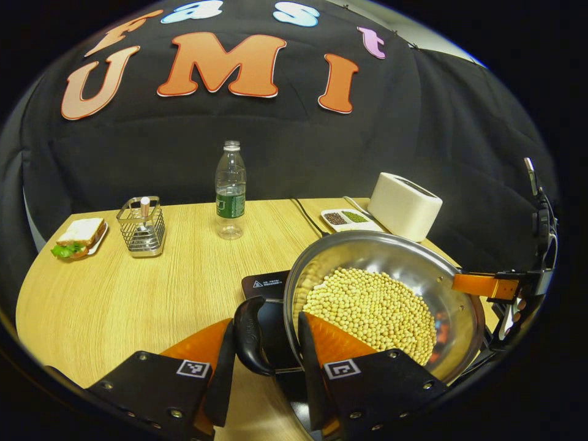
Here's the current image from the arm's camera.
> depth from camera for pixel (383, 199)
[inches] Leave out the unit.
22.2
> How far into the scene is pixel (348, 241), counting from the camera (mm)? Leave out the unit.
250
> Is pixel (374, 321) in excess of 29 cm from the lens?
no
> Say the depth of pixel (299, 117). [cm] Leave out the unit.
59.2
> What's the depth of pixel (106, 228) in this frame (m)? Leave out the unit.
0.316
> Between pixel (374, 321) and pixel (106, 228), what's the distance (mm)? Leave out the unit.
582
